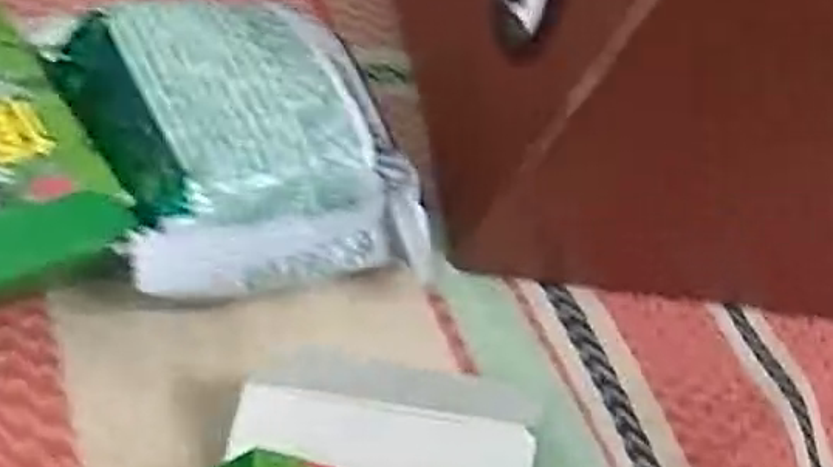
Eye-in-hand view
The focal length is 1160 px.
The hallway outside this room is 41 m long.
Query: How wide should I open the fingers to get around the silvery packet near <262, 152>? (in cm) Return JSON.
Result: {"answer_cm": 4.7}
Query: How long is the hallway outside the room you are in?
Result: 41 m
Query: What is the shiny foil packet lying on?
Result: a striped cloth
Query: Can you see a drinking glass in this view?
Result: No, there isn't one.
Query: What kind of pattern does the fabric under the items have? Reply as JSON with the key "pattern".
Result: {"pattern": "stripes"}
